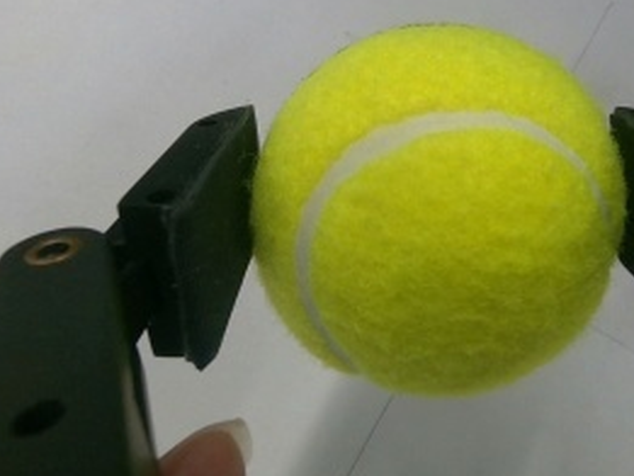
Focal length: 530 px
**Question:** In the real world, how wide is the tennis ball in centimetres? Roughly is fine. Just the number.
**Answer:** 7

